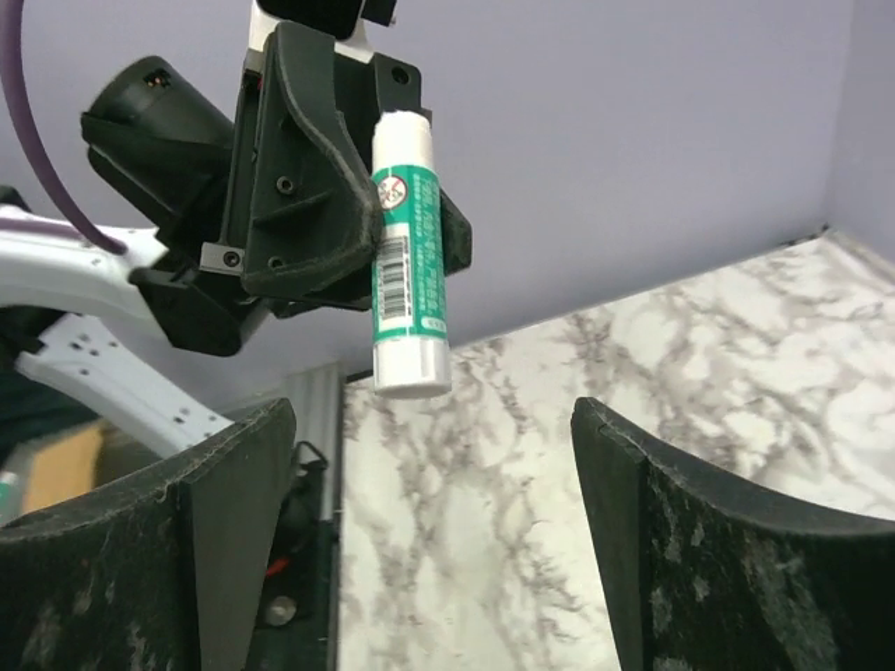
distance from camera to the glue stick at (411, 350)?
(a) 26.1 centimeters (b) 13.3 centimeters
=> b
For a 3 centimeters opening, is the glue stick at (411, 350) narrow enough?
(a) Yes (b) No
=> a
